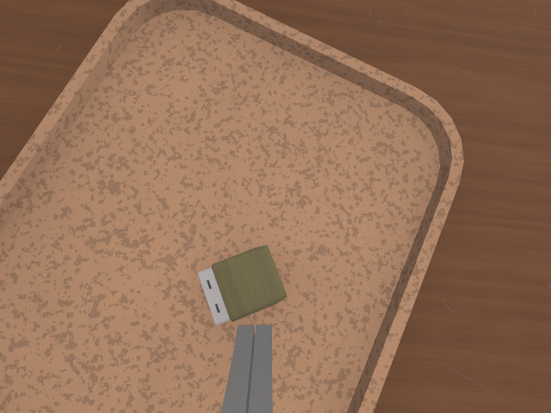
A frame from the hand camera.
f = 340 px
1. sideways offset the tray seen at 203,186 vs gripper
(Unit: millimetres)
30 mm to the left
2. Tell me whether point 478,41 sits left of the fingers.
no
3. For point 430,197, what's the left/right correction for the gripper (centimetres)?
9.4 cm to the right
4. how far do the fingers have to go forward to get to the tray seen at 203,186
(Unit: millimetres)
about 61 mm
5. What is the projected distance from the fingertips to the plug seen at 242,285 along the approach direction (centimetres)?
about 2.4 cm
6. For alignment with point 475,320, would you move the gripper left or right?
right
